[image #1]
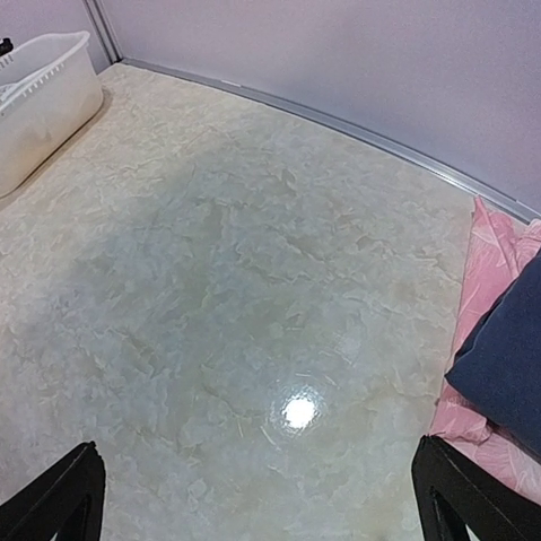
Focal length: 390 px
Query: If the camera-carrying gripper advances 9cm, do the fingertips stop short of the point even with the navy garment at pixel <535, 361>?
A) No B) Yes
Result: B) Yes
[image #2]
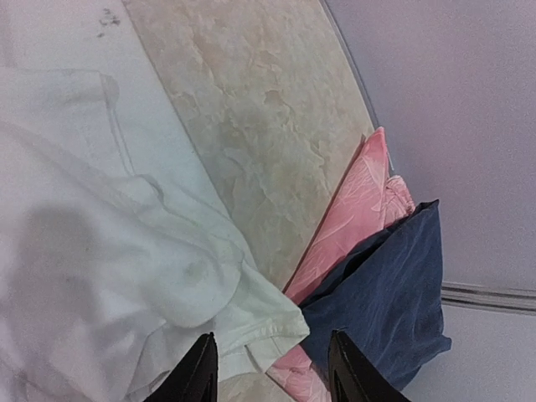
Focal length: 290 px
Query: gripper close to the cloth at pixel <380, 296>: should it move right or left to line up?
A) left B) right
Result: B) right
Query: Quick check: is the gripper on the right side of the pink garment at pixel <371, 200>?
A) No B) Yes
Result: A) No
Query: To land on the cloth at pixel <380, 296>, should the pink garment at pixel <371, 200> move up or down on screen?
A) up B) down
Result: B) down
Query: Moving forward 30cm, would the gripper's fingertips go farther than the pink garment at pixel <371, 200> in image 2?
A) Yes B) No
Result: A) Yes
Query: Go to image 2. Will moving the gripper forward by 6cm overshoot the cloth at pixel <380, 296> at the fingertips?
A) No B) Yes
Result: A) No
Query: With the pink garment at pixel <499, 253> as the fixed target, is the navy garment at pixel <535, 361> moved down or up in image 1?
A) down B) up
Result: B) up
